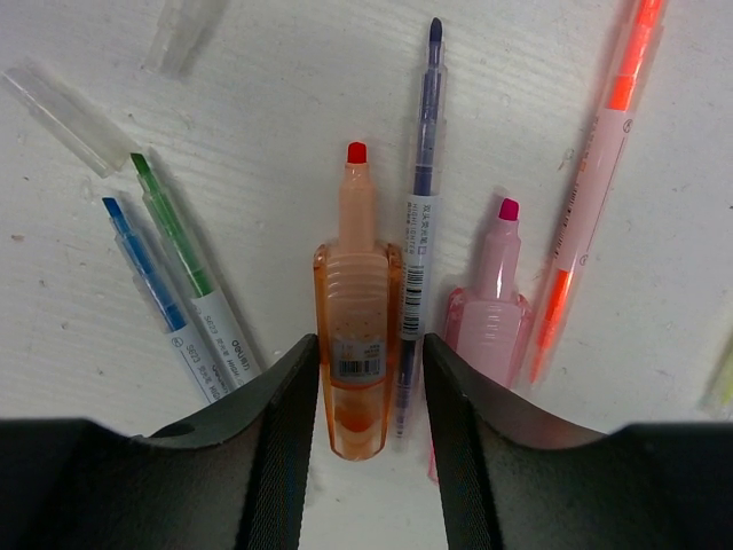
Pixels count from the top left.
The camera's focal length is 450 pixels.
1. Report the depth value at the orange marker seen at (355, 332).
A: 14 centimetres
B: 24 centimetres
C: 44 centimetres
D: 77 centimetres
A
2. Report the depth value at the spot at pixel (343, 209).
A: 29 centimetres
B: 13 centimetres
B
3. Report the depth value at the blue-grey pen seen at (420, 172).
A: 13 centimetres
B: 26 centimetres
A
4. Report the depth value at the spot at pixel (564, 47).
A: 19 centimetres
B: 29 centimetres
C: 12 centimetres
C
